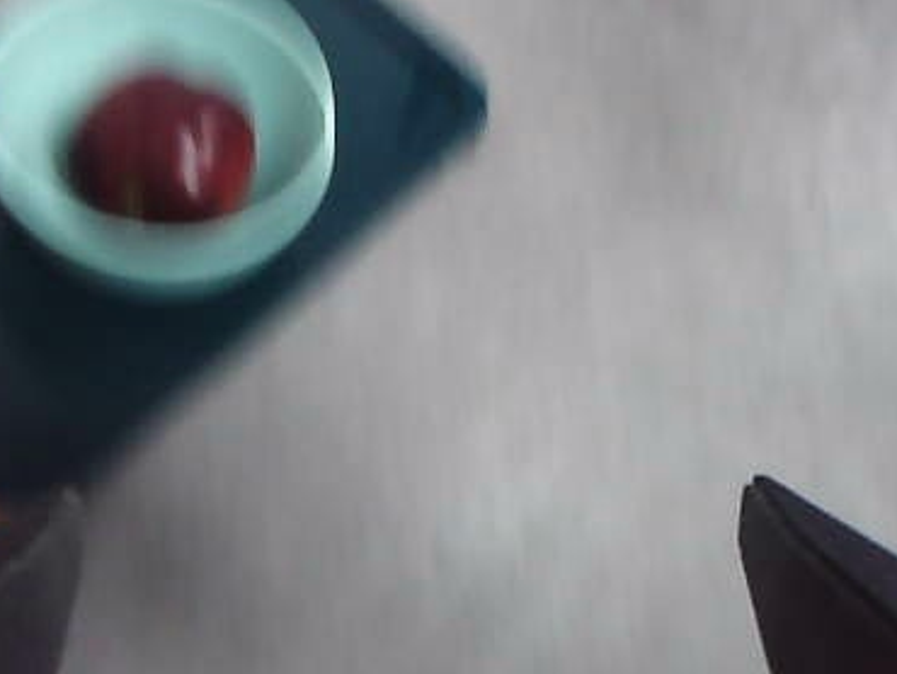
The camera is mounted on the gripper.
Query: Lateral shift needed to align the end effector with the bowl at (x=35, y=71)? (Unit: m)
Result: 0.139 metres left
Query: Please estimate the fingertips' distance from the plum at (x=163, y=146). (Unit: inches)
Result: 11.1 inches
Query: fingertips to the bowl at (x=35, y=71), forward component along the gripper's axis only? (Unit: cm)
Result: 29.2 centimetres
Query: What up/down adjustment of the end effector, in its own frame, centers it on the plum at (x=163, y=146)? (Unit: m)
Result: 0.029 metres down
